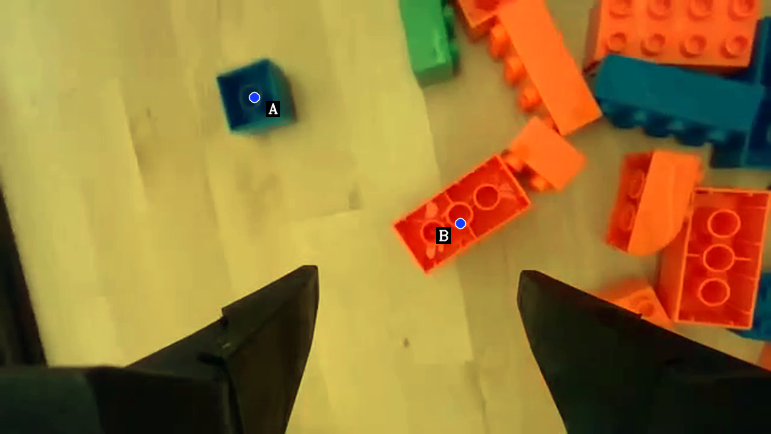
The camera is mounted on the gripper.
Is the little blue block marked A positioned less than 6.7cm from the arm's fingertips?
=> Nope.
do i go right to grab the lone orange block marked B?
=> Yep.
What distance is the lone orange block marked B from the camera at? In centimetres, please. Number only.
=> 19.7
